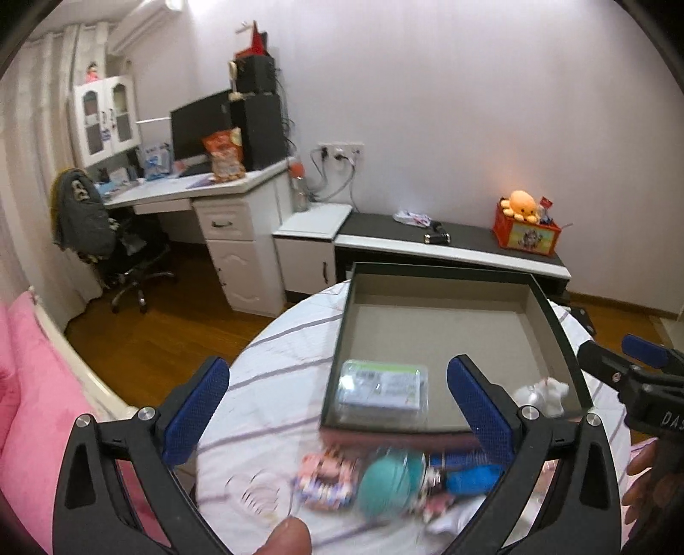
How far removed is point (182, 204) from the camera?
1.048m

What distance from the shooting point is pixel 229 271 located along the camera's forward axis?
1.232 metres

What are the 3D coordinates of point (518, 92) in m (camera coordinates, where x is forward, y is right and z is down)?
(0.782, 0.885, -0.916)

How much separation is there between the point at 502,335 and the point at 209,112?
62.59 inches

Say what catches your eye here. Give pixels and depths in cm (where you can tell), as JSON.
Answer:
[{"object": "silver helmet", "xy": [541, 395], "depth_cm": 18.2}, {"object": "dark-rimmed shallow box", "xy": [556, 325], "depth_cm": 24.4}, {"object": "teal ball", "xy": [389, 483], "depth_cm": 14.5}, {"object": "clear plastic case", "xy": [381, 387]}]

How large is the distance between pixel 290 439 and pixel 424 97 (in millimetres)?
1358

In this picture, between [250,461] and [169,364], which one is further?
[169,364]

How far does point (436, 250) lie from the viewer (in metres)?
1.070

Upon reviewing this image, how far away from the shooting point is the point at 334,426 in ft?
0.620

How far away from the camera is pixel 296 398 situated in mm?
258

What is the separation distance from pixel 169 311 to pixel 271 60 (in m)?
1.559

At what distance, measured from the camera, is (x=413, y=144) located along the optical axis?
113.6 cm

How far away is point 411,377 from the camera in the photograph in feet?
0.773

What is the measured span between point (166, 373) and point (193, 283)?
2.463ft

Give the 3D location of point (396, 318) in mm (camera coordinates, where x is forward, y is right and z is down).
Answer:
(344, 82, 50)

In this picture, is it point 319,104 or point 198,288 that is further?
point 198,288

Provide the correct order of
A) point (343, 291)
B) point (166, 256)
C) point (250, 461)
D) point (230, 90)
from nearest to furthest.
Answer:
point (250, 461), point (343, 291), point (230, 90), point (166, 256)

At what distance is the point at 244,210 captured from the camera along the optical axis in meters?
1.000
